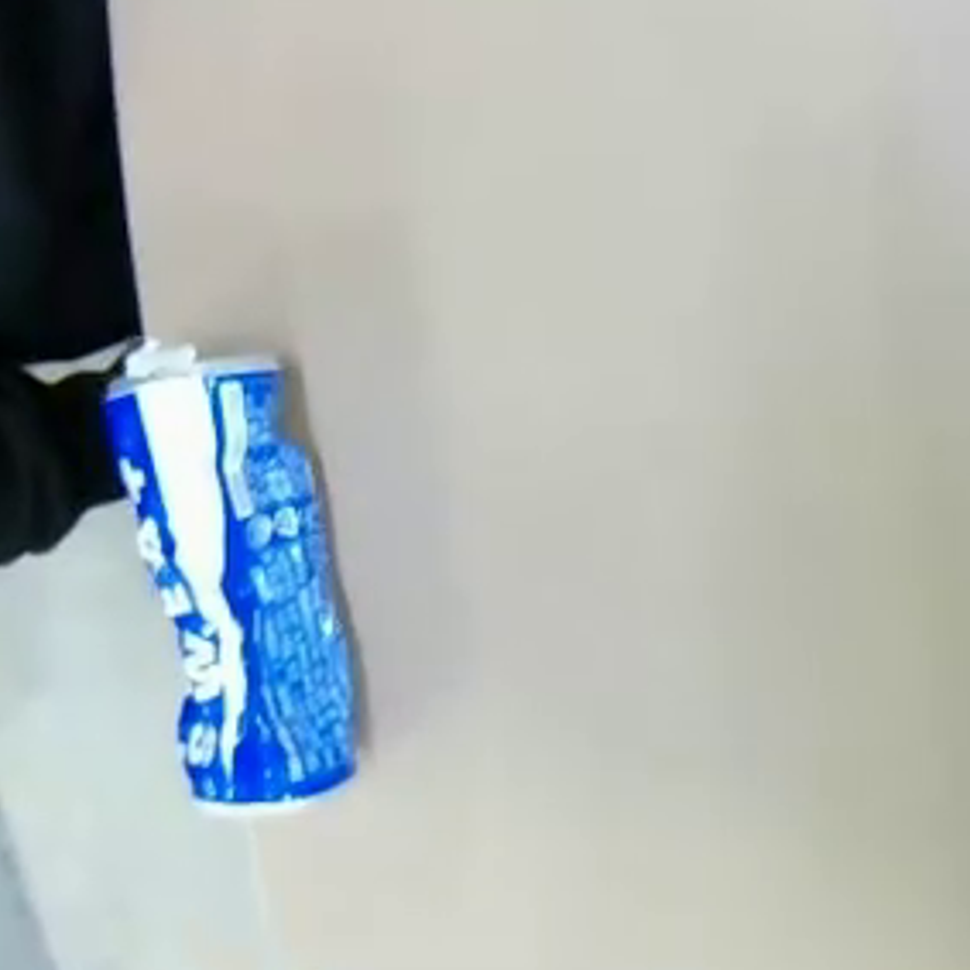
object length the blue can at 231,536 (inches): 5.1
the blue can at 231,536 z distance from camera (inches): 12.6
